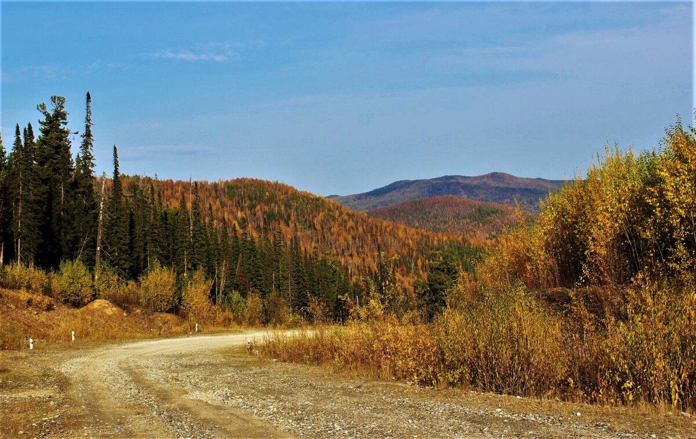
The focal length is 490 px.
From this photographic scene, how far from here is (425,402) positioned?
1158 cm

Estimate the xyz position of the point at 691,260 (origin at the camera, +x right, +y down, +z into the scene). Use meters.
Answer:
(10.63, 1.27, 15.20)

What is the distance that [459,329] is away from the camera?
13180mm

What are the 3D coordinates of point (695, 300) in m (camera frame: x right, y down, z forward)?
(7.75, 1.81, 10.95)

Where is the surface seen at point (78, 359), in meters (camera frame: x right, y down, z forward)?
(-11.93, 6.17, 21.70)

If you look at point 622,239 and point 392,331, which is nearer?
point 392,331

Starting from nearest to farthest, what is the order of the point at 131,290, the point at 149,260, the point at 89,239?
the point at 131,290 → the point at 89,239 → the point at 149,260

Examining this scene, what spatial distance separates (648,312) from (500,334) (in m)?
3.42

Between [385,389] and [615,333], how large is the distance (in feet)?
19.5

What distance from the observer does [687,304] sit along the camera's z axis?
35.6 ft

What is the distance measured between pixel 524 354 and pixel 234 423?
23.3ft

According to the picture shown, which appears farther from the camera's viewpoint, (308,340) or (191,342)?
(191,342)

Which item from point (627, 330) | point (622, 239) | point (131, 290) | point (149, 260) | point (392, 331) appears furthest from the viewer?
point (149, 260)

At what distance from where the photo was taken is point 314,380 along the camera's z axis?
15305mm

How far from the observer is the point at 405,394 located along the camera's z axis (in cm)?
1274

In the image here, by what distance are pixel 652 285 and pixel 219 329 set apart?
131 feet

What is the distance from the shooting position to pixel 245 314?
200 feet

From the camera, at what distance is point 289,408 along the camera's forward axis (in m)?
11.3

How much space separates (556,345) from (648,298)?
94.9 inches

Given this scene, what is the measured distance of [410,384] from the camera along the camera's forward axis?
14.0 m

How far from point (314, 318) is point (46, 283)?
99.4 feet

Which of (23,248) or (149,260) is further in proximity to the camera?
(149,260)

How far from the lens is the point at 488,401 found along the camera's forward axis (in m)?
11.5
